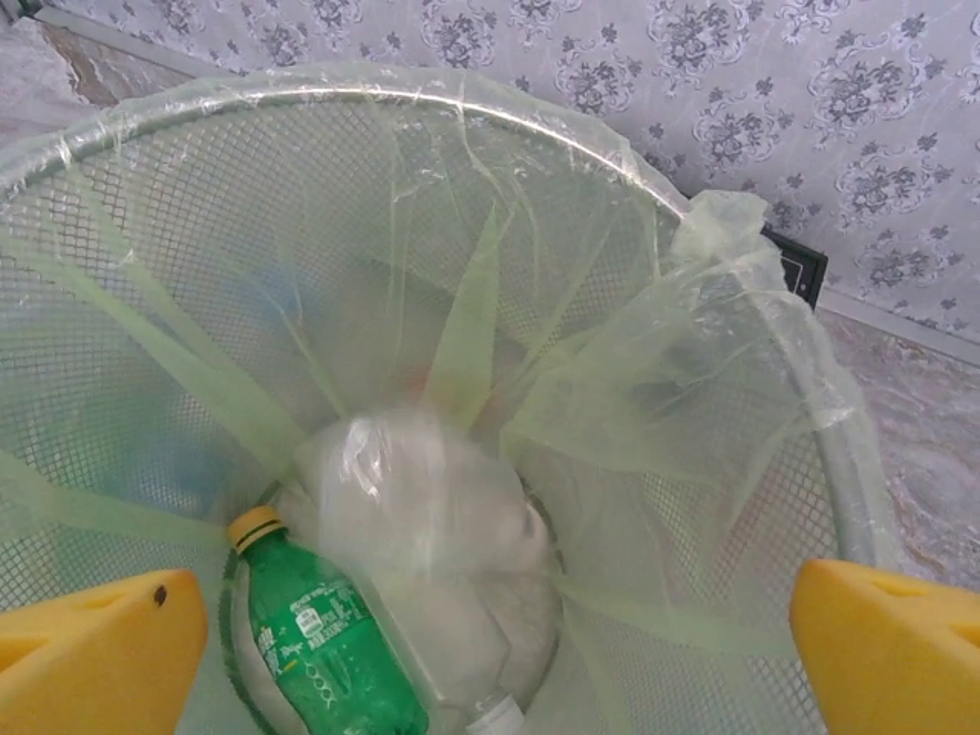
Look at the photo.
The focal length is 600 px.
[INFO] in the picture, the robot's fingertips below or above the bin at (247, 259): below
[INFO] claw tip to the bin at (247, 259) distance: 19 centimeters
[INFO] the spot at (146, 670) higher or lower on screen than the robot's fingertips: lower
